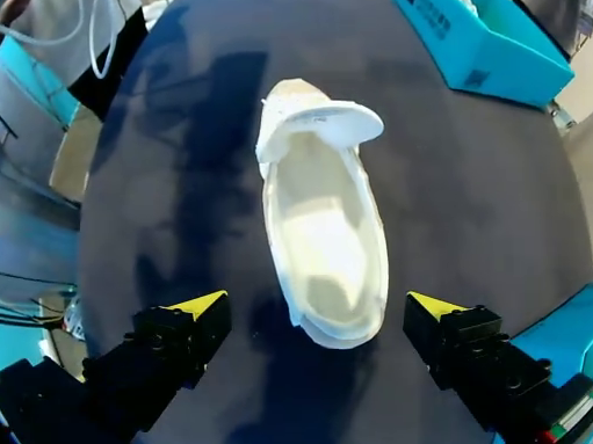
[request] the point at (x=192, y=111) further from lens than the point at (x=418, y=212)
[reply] Yes
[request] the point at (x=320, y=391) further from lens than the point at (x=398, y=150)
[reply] No
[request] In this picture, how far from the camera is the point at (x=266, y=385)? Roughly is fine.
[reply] 23 centimetres
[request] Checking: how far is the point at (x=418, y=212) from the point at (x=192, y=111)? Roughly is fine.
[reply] 35 centimetres
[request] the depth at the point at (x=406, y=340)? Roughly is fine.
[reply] 23 centimetres
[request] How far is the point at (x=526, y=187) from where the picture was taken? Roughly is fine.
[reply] 26 centimetres
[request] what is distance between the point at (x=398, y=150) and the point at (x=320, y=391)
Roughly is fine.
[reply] 31 centimetres
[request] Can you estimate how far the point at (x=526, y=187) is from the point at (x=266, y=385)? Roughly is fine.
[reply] 47 centimetres
